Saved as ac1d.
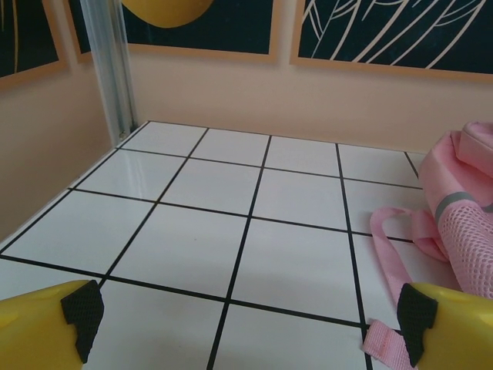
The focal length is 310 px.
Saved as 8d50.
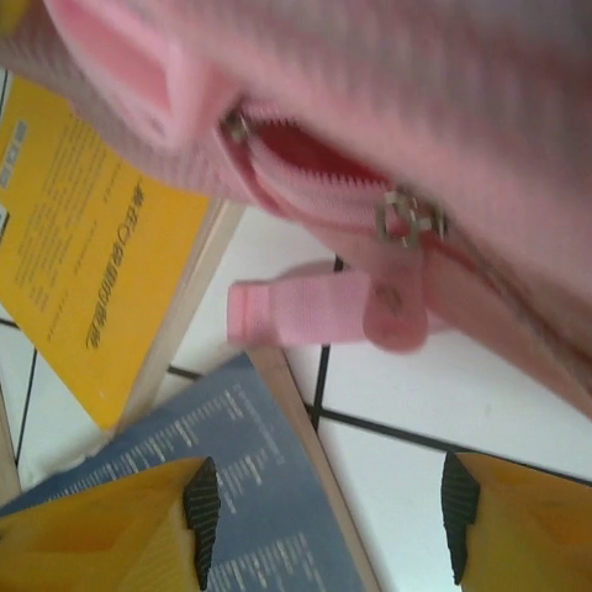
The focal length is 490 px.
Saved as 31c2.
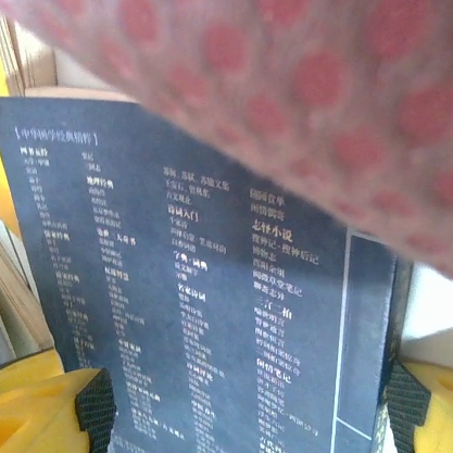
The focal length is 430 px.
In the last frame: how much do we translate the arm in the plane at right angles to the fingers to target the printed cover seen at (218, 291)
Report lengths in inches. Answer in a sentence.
You'd go 0.3in left and 0.4in up.
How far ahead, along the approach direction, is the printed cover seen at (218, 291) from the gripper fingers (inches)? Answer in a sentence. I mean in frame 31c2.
I'd say 0.9in.
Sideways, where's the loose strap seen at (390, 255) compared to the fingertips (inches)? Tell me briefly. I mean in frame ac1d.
Around 5.1in right.
